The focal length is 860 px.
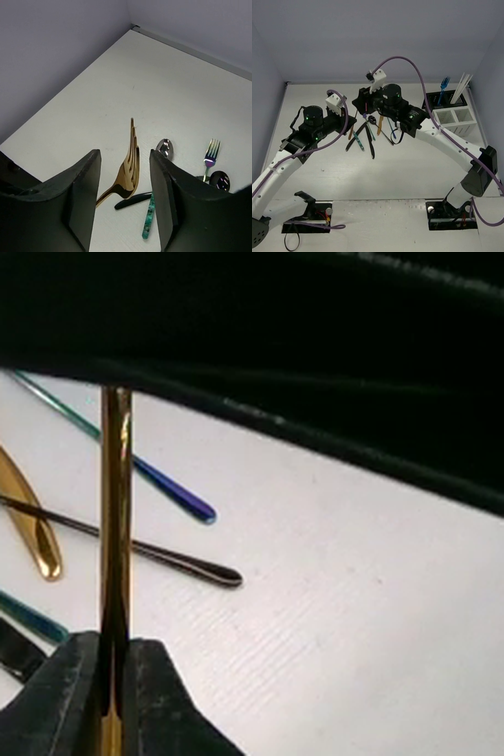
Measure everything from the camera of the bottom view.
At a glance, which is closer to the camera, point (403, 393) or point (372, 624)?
point (403, 393)

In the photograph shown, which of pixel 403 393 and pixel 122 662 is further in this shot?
pixel 122 662

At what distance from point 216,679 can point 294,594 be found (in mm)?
67

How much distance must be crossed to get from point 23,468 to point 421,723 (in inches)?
9.82

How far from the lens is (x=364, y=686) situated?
456mm

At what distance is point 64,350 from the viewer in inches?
3.85

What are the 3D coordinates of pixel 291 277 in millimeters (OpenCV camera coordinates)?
(4, -23, 90)

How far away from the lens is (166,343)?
97 mm

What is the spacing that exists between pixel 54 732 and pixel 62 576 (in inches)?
13.44

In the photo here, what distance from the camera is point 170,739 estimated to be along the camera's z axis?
9.5 centimetres

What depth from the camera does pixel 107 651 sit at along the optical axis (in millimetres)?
131

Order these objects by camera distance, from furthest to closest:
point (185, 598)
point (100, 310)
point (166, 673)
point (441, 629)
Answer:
point (441, 629) > point (185, 598) > point (166, 673) > point (100, 310)

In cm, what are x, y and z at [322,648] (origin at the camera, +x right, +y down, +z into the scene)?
(3.6, 7.7, 45.9)

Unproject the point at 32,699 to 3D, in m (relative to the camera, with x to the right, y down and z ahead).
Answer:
(-0.028, 0.025, 0.107)

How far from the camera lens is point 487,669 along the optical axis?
48.5 centimetres

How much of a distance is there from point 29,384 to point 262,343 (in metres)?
0.401

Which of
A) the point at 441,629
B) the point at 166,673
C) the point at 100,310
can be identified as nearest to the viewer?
the point at 100,310

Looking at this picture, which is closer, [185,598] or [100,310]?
[100,310]

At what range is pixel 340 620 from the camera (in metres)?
0.470

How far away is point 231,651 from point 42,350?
1.171ft

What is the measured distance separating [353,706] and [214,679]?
7.5 centimetres

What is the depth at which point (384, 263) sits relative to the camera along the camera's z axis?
0.290 feet

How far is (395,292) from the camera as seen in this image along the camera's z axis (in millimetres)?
90
